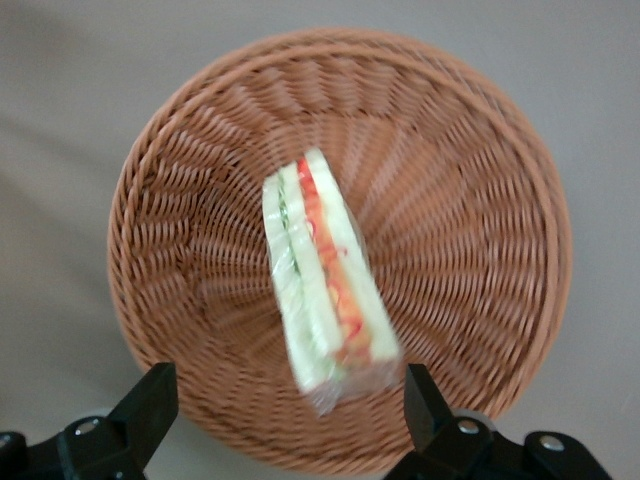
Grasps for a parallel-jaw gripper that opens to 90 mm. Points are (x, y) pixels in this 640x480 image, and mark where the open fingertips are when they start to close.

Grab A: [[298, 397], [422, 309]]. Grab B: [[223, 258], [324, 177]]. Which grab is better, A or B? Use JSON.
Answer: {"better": "A", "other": "slips"}

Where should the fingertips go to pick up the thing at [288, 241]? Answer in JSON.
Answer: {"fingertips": [[267, 330], [399, 285]]}

